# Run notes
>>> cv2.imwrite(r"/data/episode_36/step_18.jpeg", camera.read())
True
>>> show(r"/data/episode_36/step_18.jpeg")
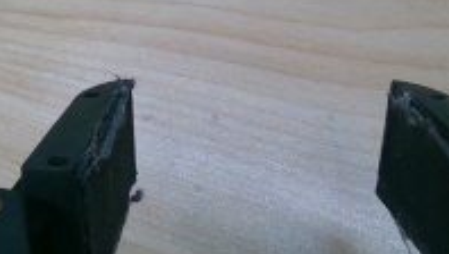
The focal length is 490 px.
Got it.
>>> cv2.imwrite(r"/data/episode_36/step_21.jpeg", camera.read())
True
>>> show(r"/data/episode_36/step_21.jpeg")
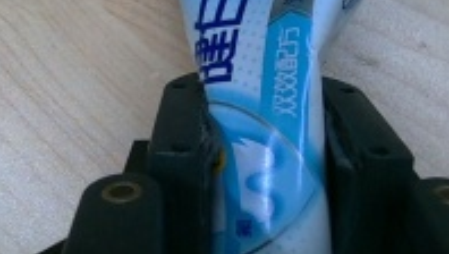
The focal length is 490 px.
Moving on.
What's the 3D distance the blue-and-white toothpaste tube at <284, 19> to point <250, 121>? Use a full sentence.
The Euclidean distance from the blue-and-white toothpaste tube at <284, 19> to point <250, 121> measures 1.8 cm.
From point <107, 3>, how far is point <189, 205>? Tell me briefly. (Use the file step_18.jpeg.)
The estimated distance from point <189, 205> to point <107, 3> is 8.0 cm.
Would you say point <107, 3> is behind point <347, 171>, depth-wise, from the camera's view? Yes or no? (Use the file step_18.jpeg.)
yes
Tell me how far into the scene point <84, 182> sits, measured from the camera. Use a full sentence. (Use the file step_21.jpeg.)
Seen from the camera, point <84, 182> lies at a depth of 11.8 cm.
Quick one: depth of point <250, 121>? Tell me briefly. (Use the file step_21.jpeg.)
The distance from the camera to point <250, 121> is 8.2 cm.
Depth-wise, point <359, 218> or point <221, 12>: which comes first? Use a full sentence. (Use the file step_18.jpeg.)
In the depth comparison of point <359, 218> and point <221, 12>, the closer one is point <359, 218>.
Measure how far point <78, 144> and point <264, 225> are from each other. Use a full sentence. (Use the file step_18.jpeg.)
The actual distance between point <78, 144> and point <264, 225> is close to 6.4 cm.
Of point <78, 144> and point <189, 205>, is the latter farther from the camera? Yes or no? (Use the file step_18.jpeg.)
yes
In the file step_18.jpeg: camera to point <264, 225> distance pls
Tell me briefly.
The range from the camera to point <264, 225> is 12.8 cm.
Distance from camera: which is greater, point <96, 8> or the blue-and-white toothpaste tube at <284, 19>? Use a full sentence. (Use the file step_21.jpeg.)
Between point <96, 8> and the blue-and-white toothpaste tube at <284, 19>, the one lying at greater depth is point <96, 8>.
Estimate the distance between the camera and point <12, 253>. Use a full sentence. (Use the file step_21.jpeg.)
From the look of it, point <12, 253> is 11.6 cm from the camera.
